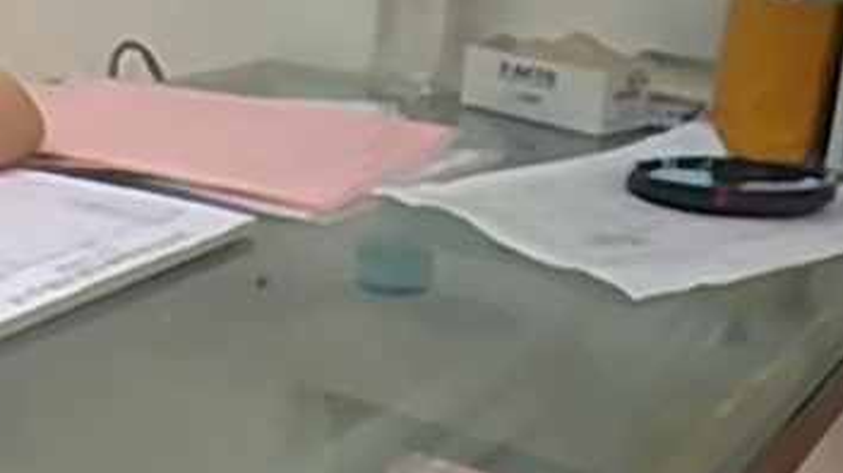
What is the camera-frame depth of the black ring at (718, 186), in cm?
89.2
